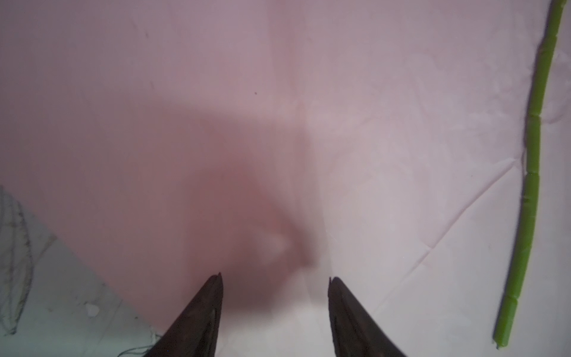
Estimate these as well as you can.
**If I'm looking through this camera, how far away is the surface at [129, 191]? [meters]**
0.090 meters

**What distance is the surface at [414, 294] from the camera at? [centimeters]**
12.2 centimeters

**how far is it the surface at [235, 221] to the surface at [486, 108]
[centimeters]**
16.4 centimeters

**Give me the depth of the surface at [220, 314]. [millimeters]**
93 millimeters

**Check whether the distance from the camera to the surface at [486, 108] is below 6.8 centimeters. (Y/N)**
N

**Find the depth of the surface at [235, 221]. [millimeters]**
100 millimeters

